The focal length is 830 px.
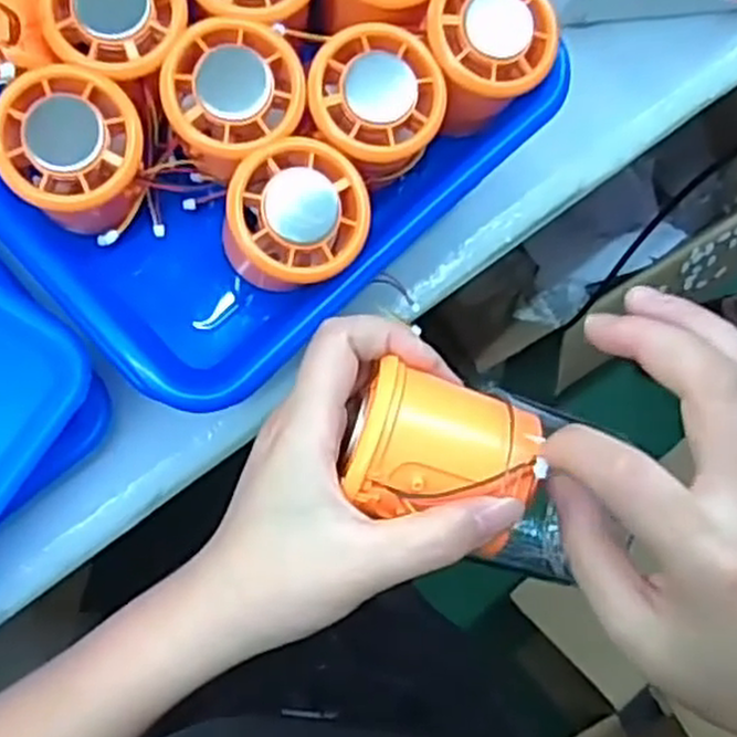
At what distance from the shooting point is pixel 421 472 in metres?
0.258

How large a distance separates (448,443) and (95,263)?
205mm

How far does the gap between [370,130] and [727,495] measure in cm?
20.9

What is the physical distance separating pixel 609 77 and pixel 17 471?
1.480 feet

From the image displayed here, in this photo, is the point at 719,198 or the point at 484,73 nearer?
the point at 484,73

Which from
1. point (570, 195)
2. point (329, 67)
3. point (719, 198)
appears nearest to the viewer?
point (329, 67)

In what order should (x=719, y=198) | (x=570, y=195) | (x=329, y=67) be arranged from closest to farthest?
(x=329, y=67) → (x=570, y=195) → (x=719, y=198)

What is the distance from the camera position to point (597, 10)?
1.813 feet

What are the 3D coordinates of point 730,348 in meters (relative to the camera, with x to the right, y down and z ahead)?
(0.104, -0.005, 0.242)

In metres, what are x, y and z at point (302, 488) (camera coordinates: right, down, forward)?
(-0.021, 0.037, 0.253)

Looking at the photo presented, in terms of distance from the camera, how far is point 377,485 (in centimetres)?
26.0

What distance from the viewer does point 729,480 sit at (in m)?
0.226

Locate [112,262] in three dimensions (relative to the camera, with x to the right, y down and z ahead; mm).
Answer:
(-117, -47, 379)

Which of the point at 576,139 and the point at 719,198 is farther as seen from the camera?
the point at 719,198

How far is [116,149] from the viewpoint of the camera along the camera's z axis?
338 mm

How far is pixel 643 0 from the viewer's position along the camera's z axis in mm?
555

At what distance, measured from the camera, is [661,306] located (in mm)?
253

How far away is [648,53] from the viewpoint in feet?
1.913

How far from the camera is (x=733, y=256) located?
1.067 m

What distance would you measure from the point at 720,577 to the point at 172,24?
288 millimetres

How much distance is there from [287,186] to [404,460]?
0.134 metres

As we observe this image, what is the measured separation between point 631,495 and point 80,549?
0.368m
